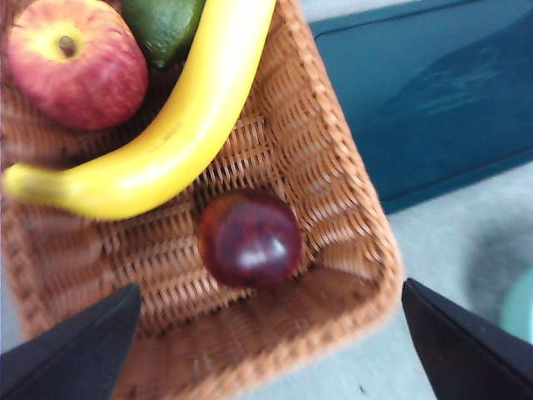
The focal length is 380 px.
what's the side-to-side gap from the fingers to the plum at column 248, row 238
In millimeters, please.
left: 14 mm
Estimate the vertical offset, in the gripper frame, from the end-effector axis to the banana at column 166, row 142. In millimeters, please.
up: 25 mm
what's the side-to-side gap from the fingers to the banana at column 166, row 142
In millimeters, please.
left: 63 mm
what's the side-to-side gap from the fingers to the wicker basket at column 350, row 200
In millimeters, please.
right: 46 mm
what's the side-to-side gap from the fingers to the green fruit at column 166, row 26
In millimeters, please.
left: 66 mm
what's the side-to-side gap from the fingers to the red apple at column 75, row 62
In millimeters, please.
left: 103 mm
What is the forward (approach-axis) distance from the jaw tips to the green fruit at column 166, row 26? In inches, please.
5.9 in
